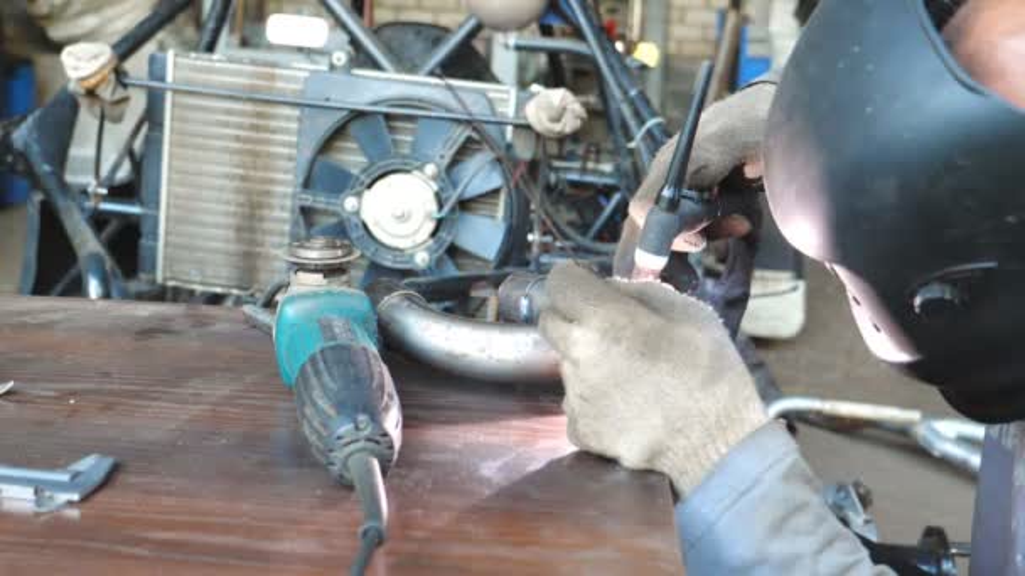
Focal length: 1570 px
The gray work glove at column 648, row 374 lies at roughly 116 centimeters from the camera.
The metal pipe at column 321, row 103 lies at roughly 242 centimeters from the camera.
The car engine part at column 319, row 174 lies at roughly 247 centimeters from the camera.
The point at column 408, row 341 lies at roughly 131 centimeters from the camera.
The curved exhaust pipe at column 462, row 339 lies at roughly 129 centimeters from the camera.
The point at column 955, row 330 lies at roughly 113 centimeters from the camera.
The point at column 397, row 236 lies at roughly 240 centimeters from the camera.
